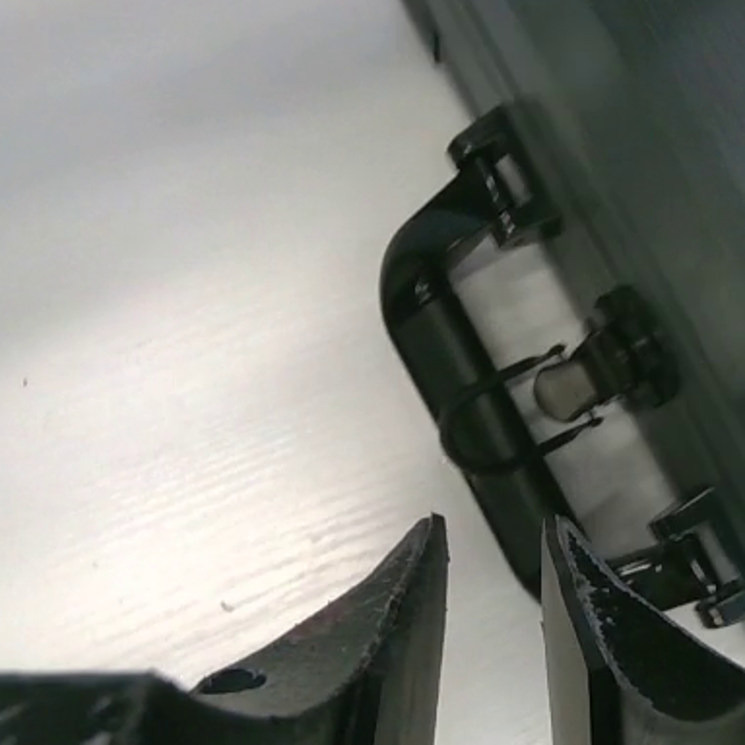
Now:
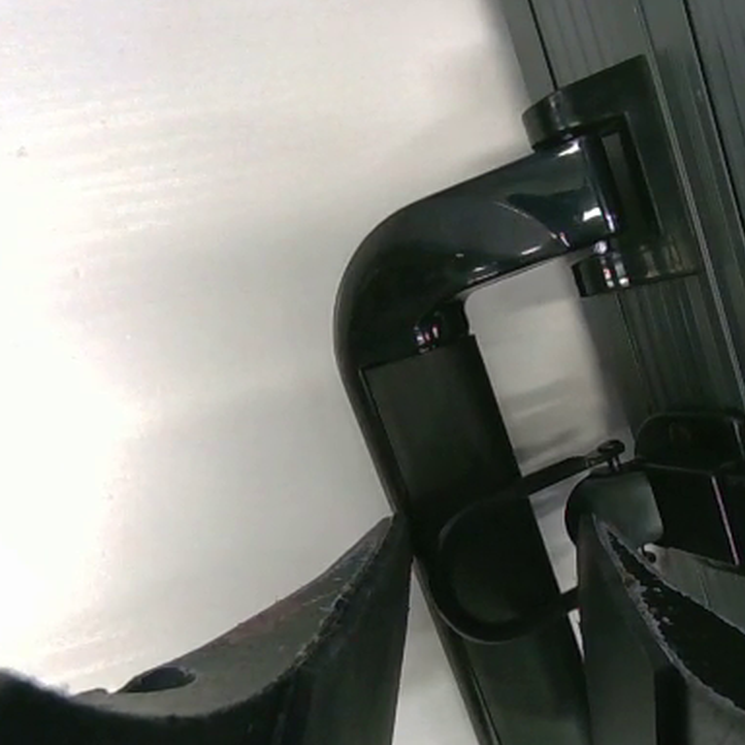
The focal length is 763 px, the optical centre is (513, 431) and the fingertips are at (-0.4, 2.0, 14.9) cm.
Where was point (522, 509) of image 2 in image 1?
[500, 390]
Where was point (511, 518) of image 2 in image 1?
[491, 398]
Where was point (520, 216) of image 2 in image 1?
[458, 210]
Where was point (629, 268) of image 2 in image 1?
[518, 224]
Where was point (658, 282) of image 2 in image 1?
[539, 228]
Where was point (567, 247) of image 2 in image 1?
[486, 221]
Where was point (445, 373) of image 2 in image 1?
[439, 319]
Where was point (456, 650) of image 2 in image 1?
[467, 481]
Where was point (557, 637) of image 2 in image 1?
[537, 472]
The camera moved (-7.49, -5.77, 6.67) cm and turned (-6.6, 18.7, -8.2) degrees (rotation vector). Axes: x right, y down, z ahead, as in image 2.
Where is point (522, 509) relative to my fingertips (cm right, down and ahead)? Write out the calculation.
Same point in image 1: (500, 390)
Lens distortion: small
With the camera's turn undone = (500, 390) rotated by (6.6, -18.7, 8.2) degrees = (252, 275)
Parallax in x = 252 - 522 = -270 px
Pixels from centre = 252 - 513 = -261 px
Depth = (focal length * move right - pixels from centre * move ahead) / parallax = (763 * (-7.49) - (-261) * 6.67) / (-270) = (-5714.87 - (-1740.87)) / (-270) = -3974 / (-270) = 14.7 cm
Right of the camera = (x - centre x) * depth / focal length = (522 - 513) * 14.7 / 763 = 0.2 cm
Down from the camera = (y - centre y) * depth / focal length = (509 - 431) * 14.7 / 763 = 1.5 cm
Offset = (right, down, depth) - fingertips = (0.2, 1.5, 14.7) - (-0.4, 2.0, 14.9) = (0.6, -0.5, -0.2) cm
Between the fingers? yes
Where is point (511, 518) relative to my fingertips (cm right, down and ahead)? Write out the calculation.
Same point in image 1: (491, 398)
Lens distortion: small
With the camera's turn undone = (491, 398) rotated by (6.6, -18.7, 8.2) degrees = (241, 282)
Parallax in x = 241 - 511 = -270 px
Pixels from centre = 241 - 513 = -272 px
Depth = (focal length * move right - pixels from centre * move ahead) / parallax = (763 * (-7.49) - (-272) * 6.67) / (-270) = (-5714.87 - (-1814.24)) / (-270) = -3900.63 / (-270) = 14.4 cm
Right of the camera = (x - centre x) * depth / focal length = (511 - 513) * 14.4 / 763 = 0.0 cm
Down from the camera = (y - centre y) * depth / focal length = (518 - 431) * 14.4 / 763 = 1.6 cm
Offset = (right, down, depth) - fingertips = (0.0, 1.6, 14.4) - (-0.4, 2.0, 14.9) = (0.4, -0.4, -0.5) cm
Between the fingers? yes
